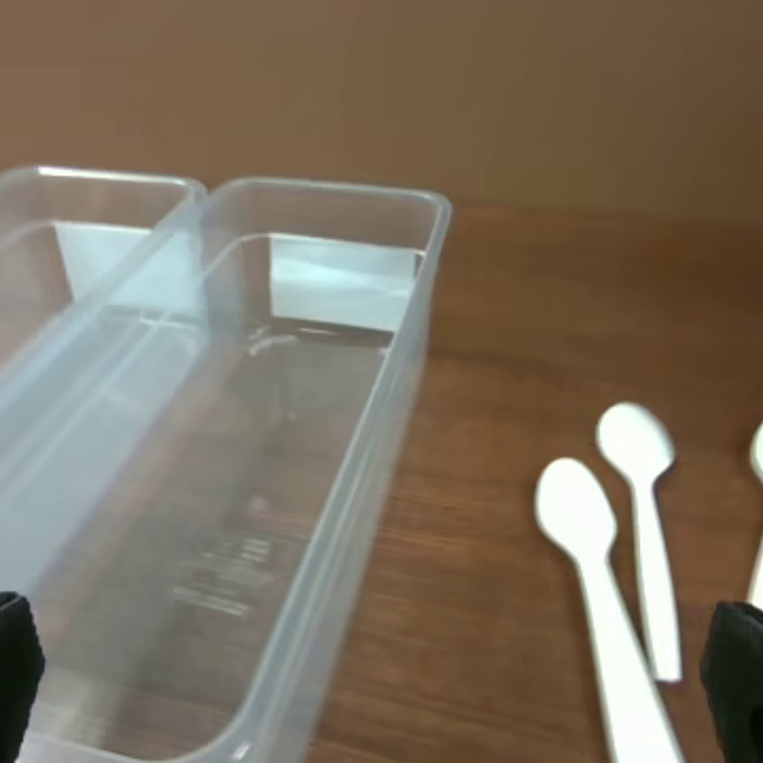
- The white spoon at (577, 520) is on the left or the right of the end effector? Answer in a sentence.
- Relative to the end effector, the white spoon at (577, 520) falls on the right.
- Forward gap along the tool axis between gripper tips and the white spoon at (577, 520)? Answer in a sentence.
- The remaining forward travel before the fingers are even with the white spoon at (577, 520) is 0.188 meters.
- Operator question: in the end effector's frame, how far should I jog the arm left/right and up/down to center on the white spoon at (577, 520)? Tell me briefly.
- Go 0.093 meters to the right and 0.118 meters down.
